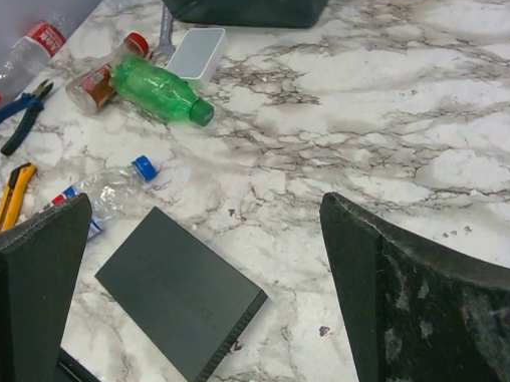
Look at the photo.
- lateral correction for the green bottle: left
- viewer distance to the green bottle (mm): 524
